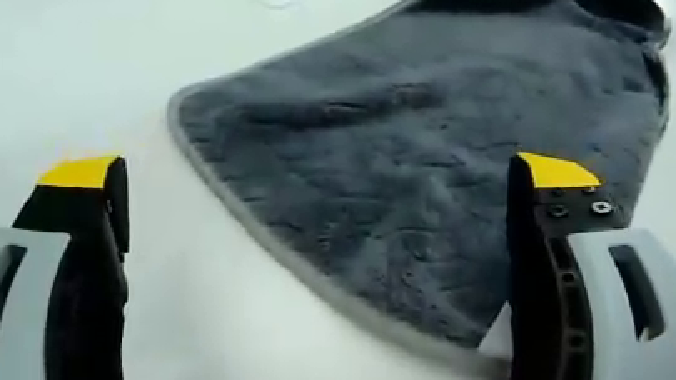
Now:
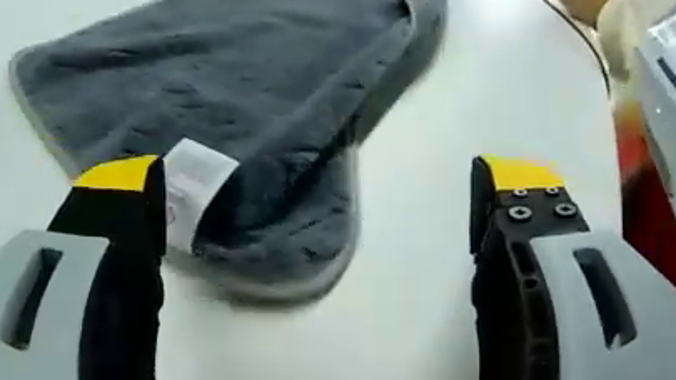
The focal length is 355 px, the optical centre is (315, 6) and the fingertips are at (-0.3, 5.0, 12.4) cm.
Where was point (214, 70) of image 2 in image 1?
[465, 131]
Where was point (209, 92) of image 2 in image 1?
[474, 163]
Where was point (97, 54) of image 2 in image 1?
[311, 108]
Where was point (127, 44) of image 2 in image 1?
[346, 95]
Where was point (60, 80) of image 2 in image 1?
[264, 143]
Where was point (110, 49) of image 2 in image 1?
[326, 101]
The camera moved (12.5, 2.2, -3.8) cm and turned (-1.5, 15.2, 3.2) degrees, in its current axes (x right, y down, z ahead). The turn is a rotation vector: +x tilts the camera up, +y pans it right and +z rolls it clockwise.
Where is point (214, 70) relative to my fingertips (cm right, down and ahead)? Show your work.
Match in image 1: (465, 131)
Lens distortion: too large to triangulate
Depth by eye ≈ 26.7 cm
Right of the camera ≈ -7.9 cm
Down from the camera ≈ 5.1 cm
From the fingertips = (right, down, depth) - fingertips = (-7.9, 5.1, 26.7) - (-0.3, 5.0, 12.4) = (-7.6, 0.1, 14.3) cm
Between the fingers? no
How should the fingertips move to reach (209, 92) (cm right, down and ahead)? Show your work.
Match in image 1: (474, 163)
Lens distortion: too large to triangulate
Depth by eye ≈ 24.1 cm
Right of the camera ≈ -7.6 cm
Down from the camera ≈ 6.2 cm
From the fingertips = (right, down, depth) - fingertips = (-7.6, 6.2, 24.1) - (-0.3, 5.0, 12.4) = (-7.3, 1.2, 11.7) cm
Between the fingers? no
